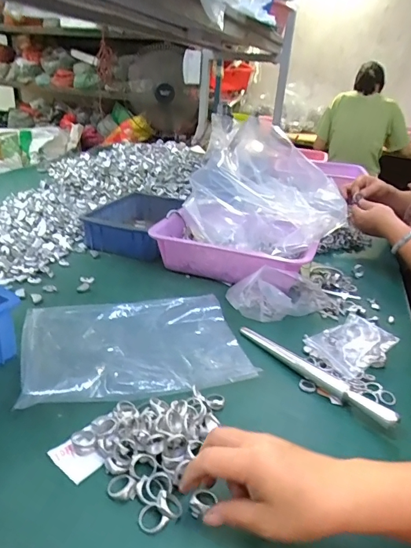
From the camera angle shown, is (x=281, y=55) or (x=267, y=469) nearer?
(x=267, y=469)

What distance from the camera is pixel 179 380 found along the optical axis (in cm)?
49.0

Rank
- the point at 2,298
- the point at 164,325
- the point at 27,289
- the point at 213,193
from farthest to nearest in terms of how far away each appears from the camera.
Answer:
the point at 213,193
the point at 27,289
the point at 164,325
the point at 2,298

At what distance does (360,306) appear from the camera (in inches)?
27.11

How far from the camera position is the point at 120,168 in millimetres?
1260

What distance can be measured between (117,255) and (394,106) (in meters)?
1.68

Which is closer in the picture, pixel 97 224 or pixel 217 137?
pixel 97 224

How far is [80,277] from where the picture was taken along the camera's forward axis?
0.74 metres

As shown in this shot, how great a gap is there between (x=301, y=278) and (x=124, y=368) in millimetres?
316

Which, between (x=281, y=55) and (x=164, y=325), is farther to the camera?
(x=281, y=55)

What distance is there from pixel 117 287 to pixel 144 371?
0.25 meters

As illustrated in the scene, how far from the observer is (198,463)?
12.34 inches

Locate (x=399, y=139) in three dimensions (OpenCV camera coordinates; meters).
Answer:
(1.045, -0.724, 2.154)

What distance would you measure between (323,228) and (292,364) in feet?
0.83

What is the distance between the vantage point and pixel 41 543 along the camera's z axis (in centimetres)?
32.0

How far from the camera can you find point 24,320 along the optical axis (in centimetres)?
58.3

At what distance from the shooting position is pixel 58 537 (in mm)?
325

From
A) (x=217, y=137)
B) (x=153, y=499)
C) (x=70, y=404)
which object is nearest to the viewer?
(x=153, y=499)

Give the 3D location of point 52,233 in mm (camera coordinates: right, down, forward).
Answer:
(-332, -87, 868)

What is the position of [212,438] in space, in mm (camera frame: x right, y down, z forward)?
(6, 138, 335)

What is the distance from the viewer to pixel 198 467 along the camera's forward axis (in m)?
0.31

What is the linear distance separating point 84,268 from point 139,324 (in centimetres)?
23.4

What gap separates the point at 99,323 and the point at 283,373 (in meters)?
0.28
